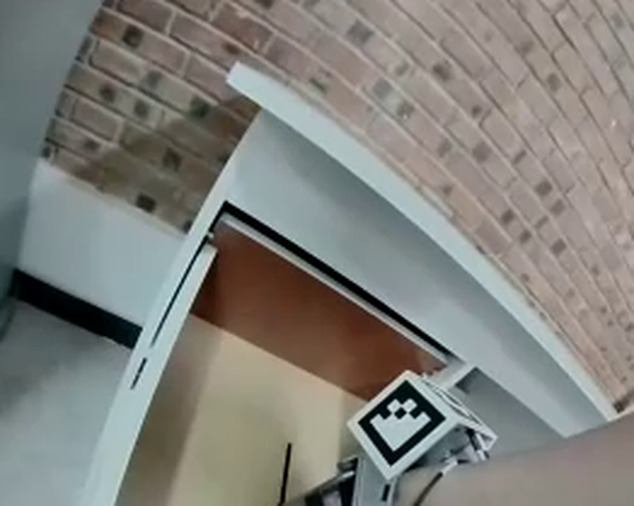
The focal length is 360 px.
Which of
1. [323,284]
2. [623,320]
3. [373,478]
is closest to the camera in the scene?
[373,478]

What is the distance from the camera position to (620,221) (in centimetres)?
92.5

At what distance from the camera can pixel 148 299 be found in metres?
0.866

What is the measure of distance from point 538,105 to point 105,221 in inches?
39.11

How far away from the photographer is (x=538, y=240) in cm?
94.2

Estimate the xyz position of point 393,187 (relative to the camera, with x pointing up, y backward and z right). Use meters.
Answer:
(0.043, -0.245, 0.048)

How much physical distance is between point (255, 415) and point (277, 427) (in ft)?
0.092

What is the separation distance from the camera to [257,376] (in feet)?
1.269

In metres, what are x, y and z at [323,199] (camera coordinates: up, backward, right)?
(0.042, -0.301, 0.005)

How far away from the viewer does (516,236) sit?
937mm

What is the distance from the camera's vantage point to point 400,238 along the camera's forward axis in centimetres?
31.0

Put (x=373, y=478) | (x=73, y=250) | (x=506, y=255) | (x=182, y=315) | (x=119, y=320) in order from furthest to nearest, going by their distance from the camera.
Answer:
(x=506, y=255) → (x=119, y=320) → (x=73, y=250) → (x=182, y=315) → (x=373, y=478)

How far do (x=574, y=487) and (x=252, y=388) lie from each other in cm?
31.5

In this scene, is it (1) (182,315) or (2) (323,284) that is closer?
(1) (182,315)

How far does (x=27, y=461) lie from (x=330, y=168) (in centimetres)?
76.9

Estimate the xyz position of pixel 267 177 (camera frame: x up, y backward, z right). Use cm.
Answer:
(5.8, -29.4, -3.7)

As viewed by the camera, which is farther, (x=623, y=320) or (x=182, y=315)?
(x=623, y=320)

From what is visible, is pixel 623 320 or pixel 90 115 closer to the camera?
pixel 90 115

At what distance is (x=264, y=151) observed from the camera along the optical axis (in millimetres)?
283

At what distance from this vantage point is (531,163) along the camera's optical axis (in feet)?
2.813

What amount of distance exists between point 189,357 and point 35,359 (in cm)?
64.7

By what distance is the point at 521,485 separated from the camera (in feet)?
0.526

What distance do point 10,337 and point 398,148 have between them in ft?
3.214
